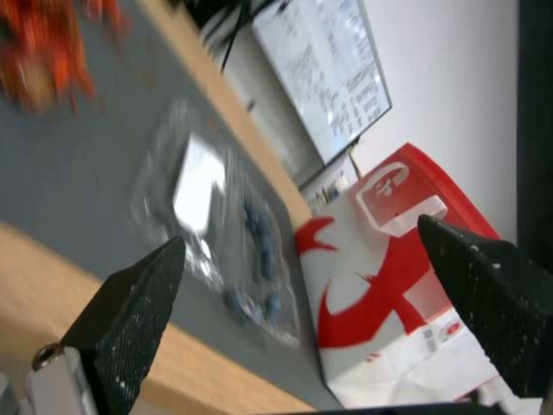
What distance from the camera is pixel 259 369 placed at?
0.924 ft

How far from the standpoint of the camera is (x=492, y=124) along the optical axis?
365.0 cm

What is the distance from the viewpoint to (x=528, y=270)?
0.250ft

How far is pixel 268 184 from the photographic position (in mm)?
649

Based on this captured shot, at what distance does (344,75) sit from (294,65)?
22.17 inches

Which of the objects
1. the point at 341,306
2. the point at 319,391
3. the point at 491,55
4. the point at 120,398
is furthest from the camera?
the point at 491,55

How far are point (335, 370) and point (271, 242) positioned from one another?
17.5 centimetres

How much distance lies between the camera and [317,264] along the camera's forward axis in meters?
0.550

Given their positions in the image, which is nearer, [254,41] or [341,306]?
[341,306]

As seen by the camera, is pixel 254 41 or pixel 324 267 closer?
pixel 324 267

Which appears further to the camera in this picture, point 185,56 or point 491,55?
point 491,55

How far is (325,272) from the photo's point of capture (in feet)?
1.718

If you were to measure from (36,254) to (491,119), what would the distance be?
4.610m

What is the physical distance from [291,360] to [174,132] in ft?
0.848

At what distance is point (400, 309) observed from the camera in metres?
0.405

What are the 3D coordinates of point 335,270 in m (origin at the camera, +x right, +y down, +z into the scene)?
(0.108, 0.084, 0.509)

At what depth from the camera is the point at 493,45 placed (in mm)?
3119

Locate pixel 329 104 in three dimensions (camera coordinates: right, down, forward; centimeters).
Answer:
(59.9, -88.2, 313.4)

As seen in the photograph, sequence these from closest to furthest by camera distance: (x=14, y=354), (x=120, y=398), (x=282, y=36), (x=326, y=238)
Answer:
1. (x=120, y=398)
2. (x=14, y=354)
3. (x=326, y=238)
4. (x=282, y=36)

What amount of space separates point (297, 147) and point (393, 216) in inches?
128.00

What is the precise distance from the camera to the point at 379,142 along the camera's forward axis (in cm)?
351.2

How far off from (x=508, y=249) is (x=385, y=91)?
3398 mm

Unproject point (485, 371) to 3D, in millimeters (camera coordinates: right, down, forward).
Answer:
(332, 193, 439)
